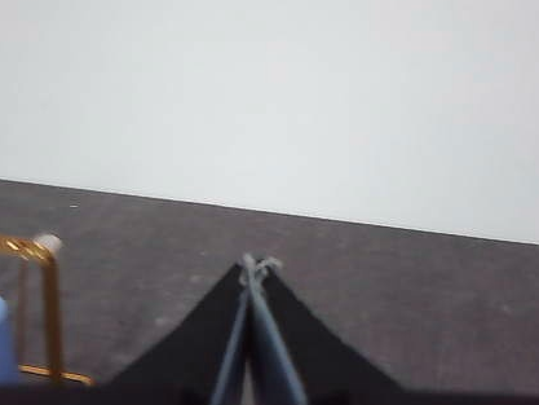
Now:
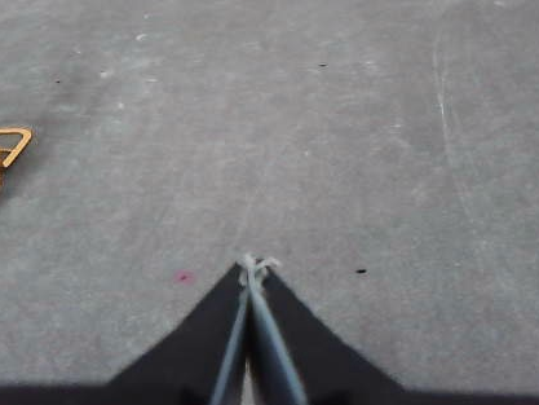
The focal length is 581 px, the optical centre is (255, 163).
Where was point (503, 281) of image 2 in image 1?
out of view
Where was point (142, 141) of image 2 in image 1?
out of view
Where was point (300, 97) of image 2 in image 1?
hidden
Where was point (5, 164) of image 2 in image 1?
out of view
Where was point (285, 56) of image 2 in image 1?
hidden
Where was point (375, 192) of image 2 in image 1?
out of view
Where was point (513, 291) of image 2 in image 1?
out of view
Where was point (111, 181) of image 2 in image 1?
out of view
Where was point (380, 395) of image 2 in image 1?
on the gripper
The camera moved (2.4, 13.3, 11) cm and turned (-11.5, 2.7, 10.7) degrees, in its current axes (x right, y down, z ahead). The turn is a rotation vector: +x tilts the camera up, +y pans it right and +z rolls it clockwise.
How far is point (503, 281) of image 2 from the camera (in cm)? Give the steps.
Match in image 1: out of view, so can't triangulate
Depth ≈ 27.6 cm
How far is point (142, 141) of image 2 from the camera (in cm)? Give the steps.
Match in image 1: out of view, so can't triangulate
Depth ≈ 40.2 cm
